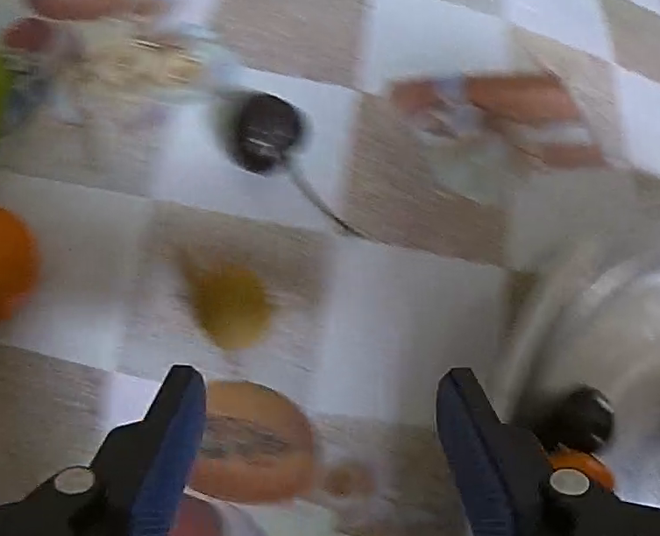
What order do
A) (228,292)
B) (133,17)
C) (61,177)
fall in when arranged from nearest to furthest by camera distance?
(228,292)
(61,177)
(133,17)

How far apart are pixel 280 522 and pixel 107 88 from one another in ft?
0.566

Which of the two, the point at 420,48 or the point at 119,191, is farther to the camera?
the point at 420,48

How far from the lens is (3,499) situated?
14.6cm

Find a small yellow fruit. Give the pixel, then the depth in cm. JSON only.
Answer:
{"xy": [231, 302], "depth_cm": 15.9}

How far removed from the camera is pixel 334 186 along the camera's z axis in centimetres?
19.7

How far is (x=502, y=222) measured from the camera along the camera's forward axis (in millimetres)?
205

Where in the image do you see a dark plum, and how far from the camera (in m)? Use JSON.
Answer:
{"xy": [261, 130], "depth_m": 0.177}

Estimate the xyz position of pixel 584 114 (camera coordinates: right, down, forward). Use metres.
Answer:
(0.121, -0.071, 0.228)

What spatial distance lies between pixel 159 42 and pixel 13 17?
7.5cm

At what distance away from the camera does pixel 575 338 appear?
0.194 metres

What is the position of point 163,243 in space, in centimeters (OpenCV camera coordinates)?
(-5.8, -0.8, 18.1)

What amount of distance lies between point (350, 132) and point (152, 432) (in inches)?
5.86

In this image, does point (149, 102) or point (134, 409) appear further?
point (149, 102)

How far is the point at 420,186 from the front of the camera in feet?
0.664

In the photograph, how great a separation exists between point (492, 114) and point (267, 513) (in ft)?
0.589

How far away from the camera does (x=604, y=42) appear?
0.245m

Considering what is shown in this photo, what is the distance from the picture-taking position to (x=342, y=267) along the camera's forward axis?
0.190m

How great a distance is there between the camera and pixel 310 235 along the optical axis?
0.191m
